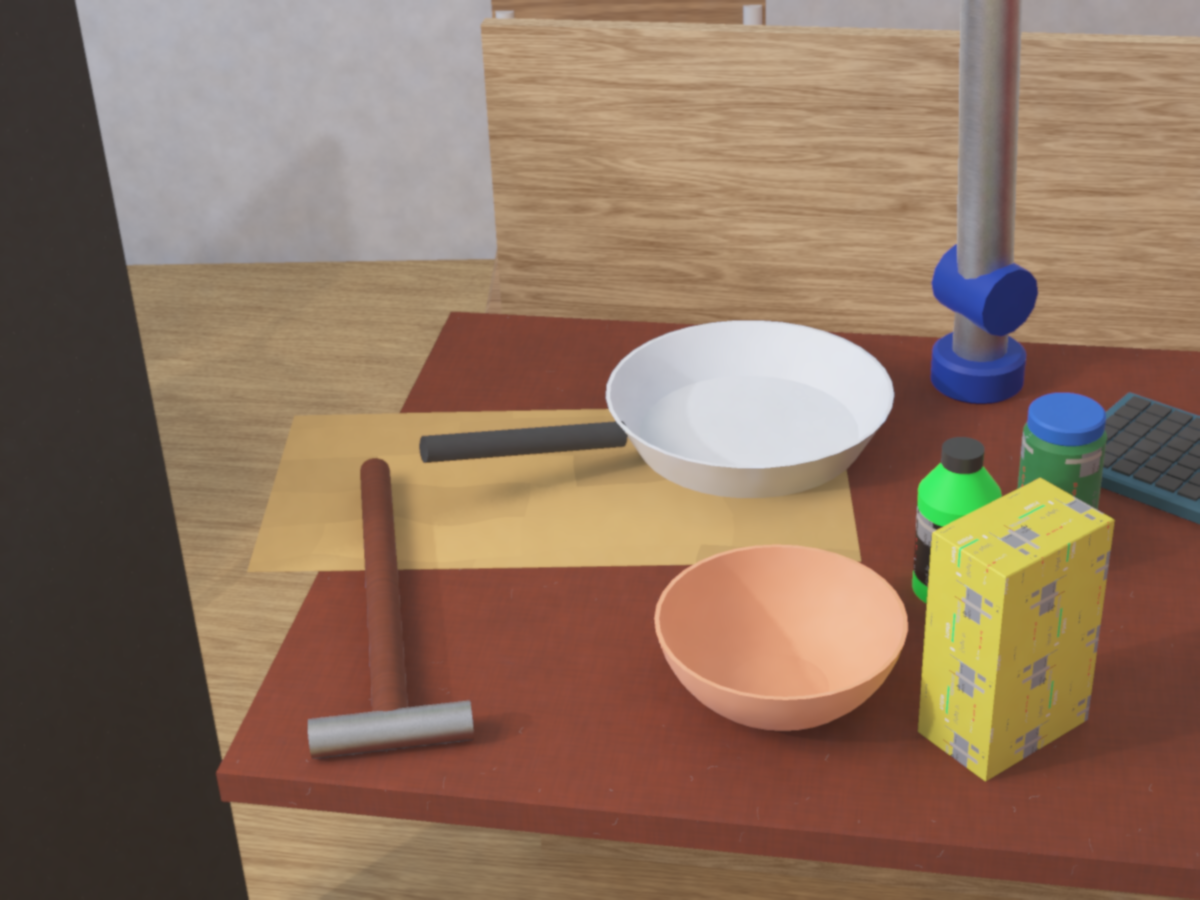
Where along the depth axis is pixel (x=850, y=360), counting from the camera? 1.63 m
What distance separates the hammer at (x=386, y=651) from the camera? 1.33 m
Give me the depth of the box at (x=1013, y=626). 1.17 m
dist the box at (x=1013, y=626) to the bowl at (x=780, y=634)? 0.22 m
